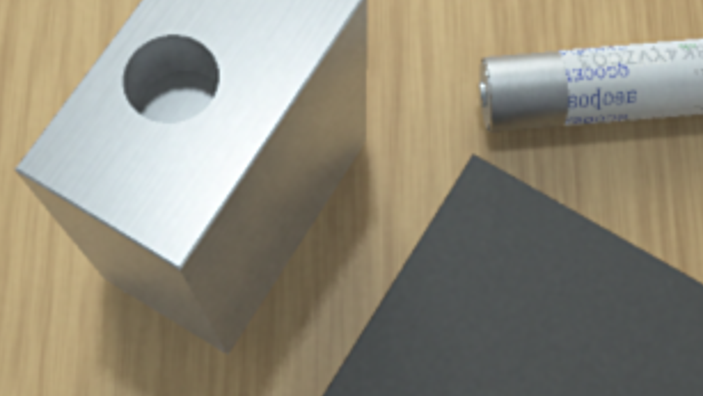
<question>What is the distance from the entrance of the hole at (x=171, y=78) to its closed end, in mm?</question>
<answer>about 16 mm</answer>
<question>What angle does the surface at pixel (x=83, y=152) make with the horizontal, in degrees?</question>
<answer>about 0 deg</answer>
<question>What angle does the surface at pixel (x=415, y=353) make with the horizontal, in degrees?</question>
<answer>about 0 deg</answer>
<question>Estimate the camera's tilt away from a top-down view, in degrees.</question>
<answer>about 18 deg</answer>
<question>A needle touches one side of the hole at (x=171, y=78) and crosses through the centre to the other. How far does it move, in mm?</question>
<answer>about 18 mm</answer>
